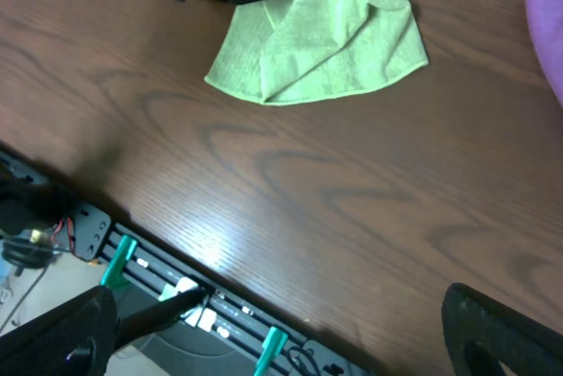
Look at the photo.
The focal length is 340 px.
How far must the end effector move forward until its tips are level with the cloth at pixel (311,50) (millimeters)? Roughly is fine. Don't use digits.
Four hundred eight millimetres

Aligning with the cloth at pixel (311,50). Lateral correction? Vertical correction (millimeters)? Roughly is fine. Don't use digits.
Forty-six millimetres right; forty-nine millimetres up

